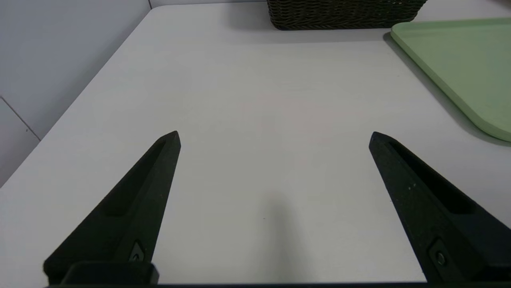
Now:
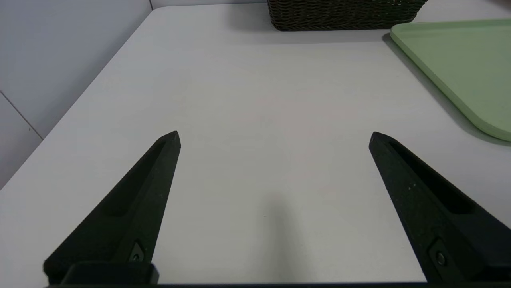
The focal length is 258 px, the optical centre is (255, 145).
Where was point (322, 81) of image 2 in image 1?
[322, 80]
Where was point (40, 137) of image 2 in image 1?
[37, 138]
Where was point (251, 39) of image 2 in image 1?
[251, 38]
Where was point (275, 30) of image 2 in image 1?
[275, 29]
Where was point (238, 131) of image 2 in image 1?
[238, 131]
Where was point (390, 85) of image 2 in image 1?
[390, 85]
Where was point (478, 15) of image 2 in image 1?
[478, 14]
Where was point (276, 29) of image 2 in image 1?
[276, 28]
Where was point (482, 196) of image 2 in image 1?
[482, 196]
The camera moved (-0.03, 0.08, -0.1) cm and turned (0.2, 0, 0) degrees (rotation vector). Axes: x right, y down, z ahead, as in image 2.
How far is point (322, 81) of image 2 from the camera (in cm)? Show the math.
Match in image 1: (322, 80)
Lens distortion: small
Without the rotation = (322, 80) rotated by (-0.2, 0, 0) degrees = (322, 81)
Disparity in x = 322 - 322 = 0 px, too small to triangulate
Estimated depth ≈ 32.4 cm
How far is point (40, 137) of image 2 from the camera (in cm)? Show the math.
Match in image 1: (37, 138)
Lens distortion: small
Without the rotation = (37, 138) rotated by (-0.2, 0, 0) degrees = (37, 139)
Disparity in x = 37 - 40 = -3 px, too small to triangulate
Estimated depth ≈ 28.7 cm
